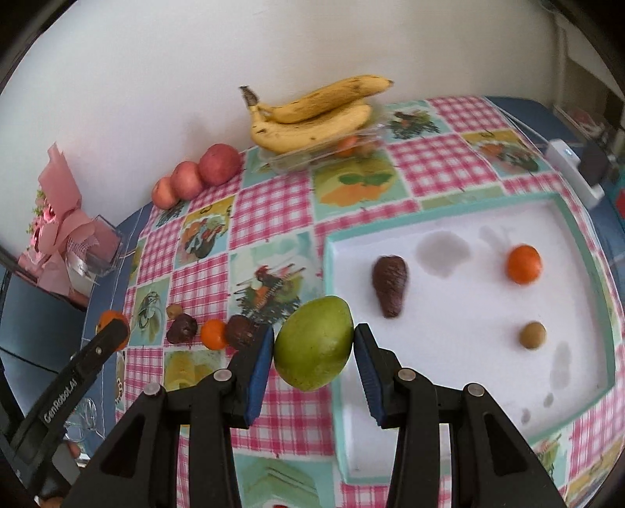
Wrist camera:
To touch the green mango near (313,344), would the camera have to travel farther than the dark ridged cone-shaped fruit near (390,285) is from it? No
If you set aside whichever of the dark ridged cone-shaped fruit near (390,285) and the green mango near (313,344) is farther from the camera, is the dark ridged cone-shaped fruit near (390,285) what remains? No
